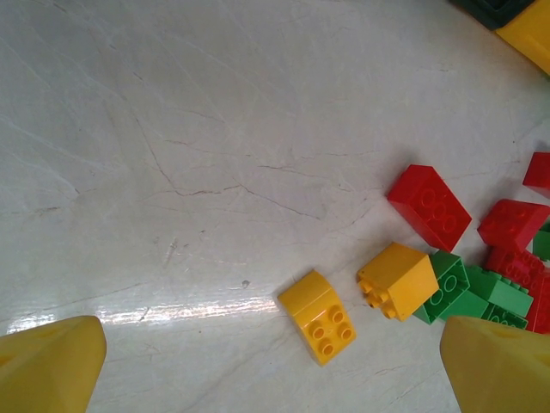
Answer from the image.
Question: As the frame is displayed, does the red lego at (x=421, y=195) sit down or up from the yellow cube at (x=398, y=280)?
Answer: Up.

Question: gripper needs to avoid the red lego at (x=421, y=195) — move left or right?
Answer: Left.

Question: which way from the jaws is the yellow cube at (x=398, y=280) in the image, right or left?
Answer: Right.

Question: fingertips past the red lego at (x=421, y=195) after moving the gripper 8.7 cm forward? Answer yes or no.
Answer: No.

